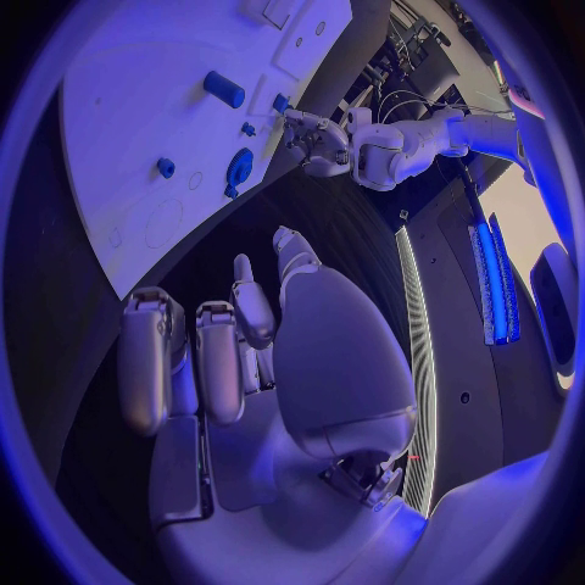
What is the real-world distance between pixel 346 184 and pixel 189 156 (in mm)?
2361

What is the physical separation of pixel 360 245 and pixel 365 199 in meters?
1.283

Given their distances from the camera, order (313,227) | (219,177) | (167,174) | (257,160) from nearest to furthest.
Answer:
(167,174), (219,177), (257,160), (313,227)

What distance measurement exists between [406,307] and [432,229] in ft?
3.840

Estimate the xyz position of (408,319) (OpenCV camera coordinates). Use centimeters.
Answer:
(128.3, 23.3, 145.6)

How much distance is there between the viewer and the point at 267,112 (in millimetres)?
203

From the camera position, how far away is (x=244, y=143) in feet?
0.737

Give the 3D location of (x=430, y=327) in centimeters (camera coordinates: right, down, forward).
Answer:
(135.5, 26.4, 119.5)

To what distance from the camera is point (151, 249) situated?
0.174m

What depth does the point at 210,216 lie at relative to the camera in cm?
28.1

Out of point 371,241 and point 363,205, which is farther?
point 363,205

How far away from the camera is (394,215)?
2.428 metres

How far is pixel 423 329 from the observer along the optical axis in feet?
4.112

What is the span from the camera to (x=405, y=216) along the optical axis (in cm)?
237.5

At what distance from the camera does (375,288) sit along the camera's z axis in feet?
4.284

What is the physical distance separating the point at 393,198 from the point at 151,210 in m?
3.199

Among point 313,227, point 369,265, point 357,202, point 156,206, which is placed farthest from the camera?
point 357,202

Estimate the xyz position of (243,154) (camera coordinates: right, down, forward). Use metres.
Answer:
(-0.074, -0.185, 0.232)

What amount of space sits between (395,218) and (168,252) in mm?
3223

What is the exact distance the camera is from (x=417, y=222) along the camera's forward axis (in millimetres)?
2165

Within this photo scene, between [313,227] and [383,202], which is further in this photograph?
[383,202]

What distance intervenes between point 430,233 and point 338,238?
1772 mm

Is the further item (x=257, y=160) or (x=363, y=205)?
(x=363, y=205)
